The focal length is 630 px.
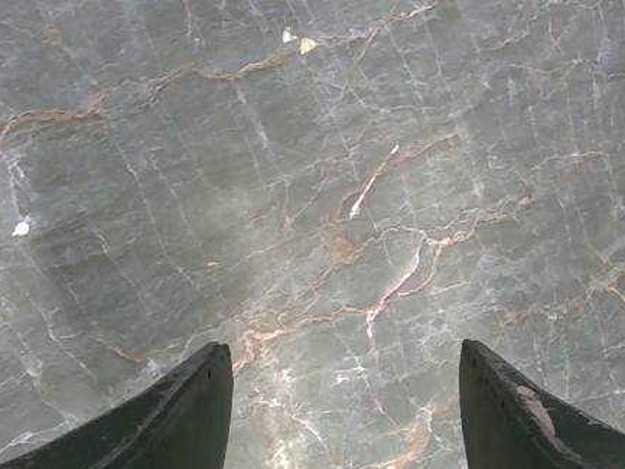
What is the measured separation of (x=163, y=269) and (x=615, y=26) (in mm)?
222

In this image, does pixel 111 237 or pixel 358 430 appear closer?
pixel 111 237

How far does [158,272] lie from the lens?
0.679 ft

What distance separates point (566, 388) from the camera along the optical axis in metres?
0.278

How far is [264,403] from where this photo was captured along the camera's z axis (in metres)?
0.223

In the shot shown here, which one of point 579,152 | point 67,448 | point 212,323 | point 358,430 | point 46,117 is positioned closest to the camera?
point 67,448

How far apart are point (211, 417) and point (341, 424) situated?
4.78 inches

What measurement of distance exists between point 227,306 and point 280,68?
0.084 metres

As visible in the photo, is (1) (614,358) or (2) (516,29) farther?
(1) (614,358)

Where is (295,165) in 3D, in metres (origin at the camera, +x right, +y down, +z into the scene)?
(-0.006, -0.024, 0.223)

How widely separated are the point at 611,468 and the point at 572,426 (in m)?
0.017

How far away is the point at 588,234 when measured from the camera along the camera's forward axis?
277mm

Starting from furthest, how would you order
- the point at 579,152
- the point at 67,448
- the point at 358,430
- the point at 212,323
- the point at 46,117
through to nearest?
the point at 579,152
the point at 358,430
the point at 212,323
the point at 46,117
the point at 67,448

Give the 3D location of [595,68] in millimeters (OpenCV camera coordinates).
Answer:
(125, -73, 273)

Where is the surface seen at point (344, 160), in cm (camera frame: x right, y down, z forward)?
(1.2, -2.6, 23.0)

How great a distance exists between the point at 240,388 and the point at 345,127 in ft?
0.331

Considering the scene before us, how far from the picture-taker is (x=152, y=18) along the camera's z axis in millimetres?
203

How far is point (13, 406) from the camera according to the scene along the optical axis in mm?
192

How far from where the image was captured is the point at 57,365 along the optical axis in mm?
197

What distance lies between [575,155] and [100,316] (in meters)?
0.206

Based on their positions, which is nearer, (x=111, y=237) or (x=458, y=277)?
(x=111, y=237)

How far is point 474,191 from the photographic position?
252mm

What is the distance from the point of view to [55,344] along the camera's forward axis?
0.196m
